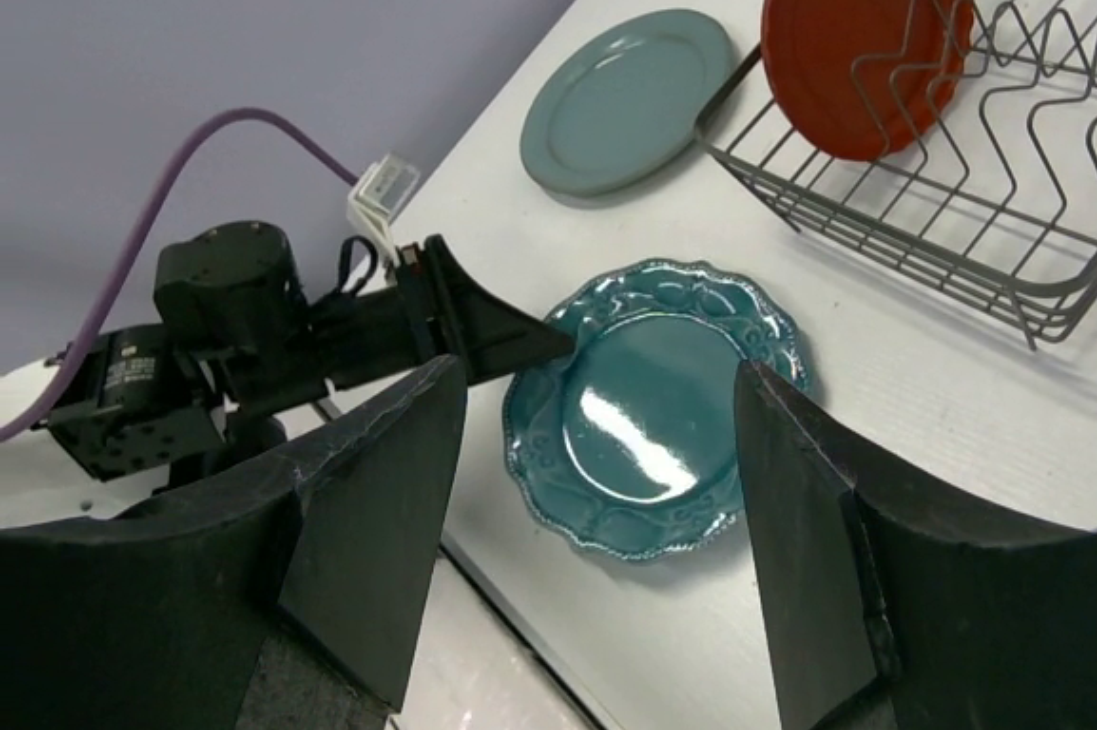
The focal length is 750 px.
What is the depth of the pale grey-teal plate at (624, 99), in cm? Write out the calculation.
Actual size ≈ 21.9 cm
Edge pixels: (543, 187), (711, 19)
Size in the image = √((711 − 543)² + (187 − 19)²) = 238 px
Distance from the camera = focal length × actual size / size in the image = 750 × 21.9 / 238 = 69.0 cm
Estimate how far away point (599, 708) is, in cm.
42.2
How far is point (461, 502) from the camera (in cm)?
55.5
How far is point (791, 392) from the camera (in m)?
0.12
